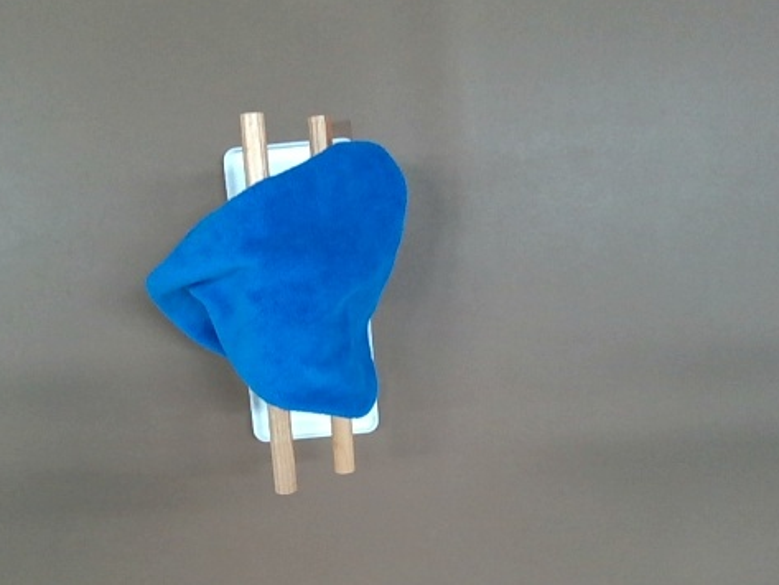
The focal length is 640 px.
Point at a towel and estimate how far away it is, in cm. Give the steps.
Pixel: (274, 282)
Edge pixels: (253, 389), (288, 171)
Apparent span = √((288 - 253)² + (389 - 171)²) = 221 px
Physical span ≈ 13.5 cm
Depth = focal length · physical span / apparent span = 640 · 13.5 / 221 = 39.1 cm
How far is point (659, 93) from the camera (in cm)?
50.6
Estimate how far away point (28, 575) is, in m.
0.57
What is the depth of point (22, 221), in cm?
51.6
